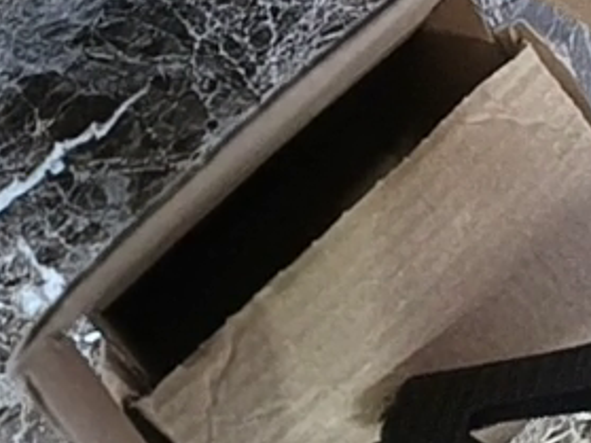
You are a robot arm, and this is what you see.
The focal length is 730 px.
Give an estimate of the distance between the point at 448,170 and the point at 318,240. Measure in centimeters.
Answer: They're about 2.7 cm apart.
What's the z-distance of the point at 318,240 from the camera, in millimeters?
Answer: Close to 129 mm.
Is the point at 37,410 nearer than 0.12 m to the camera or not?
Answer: nope
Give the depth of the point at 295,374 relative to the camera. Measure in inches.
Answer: Close to 5.1 in.
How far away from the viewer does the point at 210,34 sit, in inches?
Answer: Maybe 9.0 in.
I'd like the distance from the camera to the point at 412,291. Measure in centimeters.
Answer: It's 13.3 cm away.
